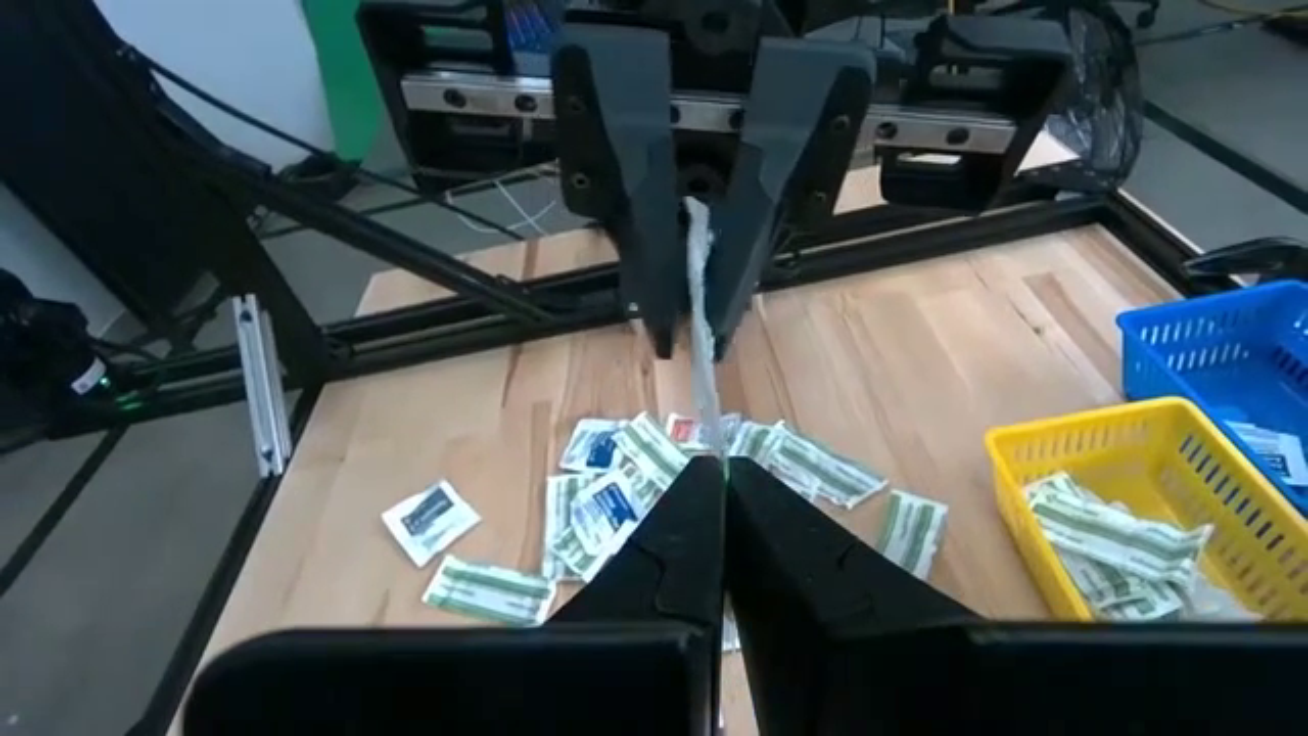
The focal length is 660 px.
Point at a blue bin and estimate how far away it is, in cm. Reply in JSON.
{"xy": [1215, 348], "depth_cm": 42.4}
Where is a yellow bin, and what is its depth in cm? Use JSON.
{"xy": [1141, 450], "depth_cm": 37.5}
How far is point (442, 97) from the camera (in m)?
0.182
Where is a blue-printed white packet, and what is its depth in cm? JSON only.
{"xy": [430, 520], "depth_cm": 46.8}
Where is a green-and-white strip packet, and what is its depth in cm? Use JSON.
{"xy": [646, 446], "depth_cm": 47.9}
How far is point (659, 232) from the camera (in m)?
0.146
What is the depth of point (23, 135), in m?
2.070
